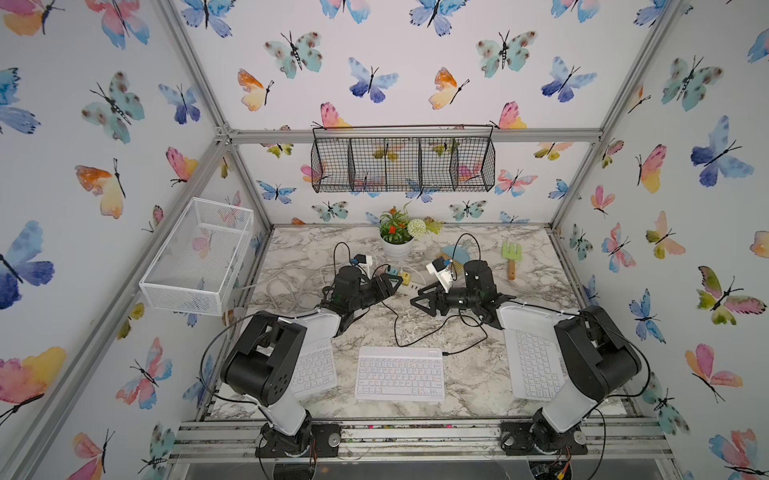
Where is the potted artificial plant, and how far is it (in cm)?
(397, 233), 100.6 cm
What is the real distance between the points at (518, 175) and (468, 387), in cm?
75.3
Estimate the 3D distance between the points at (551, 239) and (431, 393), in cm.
79.4
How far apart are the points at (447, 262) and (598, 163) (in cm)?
66.5
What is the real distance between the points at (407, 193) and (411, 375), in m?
0.654
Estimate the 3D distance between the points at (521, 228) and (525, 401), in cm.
67.4
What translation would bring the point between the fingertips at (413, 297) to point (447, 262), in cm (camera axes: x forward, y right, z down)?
-6.7, 8.6, -10.1
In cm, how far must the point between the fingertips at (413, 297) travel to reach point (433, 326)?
16.0
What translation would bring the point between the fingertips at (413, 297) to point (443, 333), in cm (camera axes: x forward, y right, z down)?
8.2, 9.7, 12.3
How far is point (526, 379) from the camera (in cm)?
84.8
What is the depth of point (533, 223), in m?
1.263
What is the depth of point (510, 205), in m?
1.187
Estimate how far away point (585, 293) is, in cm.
108.5
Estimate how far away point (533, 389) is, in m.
0.830
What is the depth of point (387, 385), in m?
0.839
